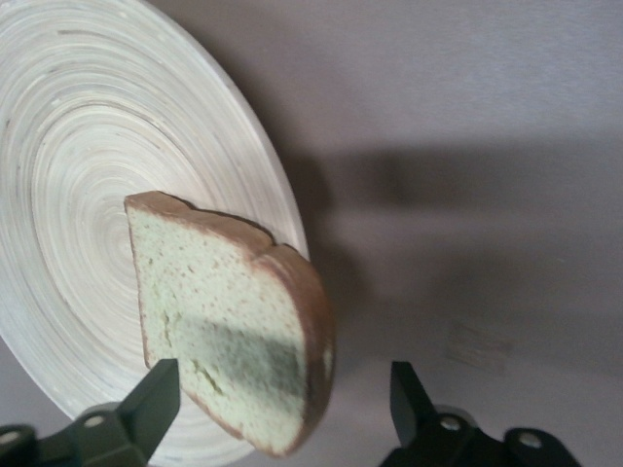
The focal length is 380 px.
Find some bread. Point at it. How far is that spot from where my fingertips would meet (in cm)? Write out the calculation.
Where the fingertips would meet: pixel (289, 372), depth: about 16.4 cm
Bread: pixel (223, 321), depth: about 17.3 cm
Forward = object depth - fingertip depth = 17.3 - 16.4 = 0.9 cm
Right of the fingertips: about -3.1 cm
Down from the fingertips: about -2.0 cm
Total distance = sqrt(forward^2 + right^2 + down^2) = sqrt(0.9^2 + (-3.1)^2 + (-2.0)^2) = 3.8 cm
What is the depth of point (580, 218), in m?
0.154
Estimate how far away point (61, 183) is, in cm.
25.8
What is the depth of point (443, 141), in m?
0.167
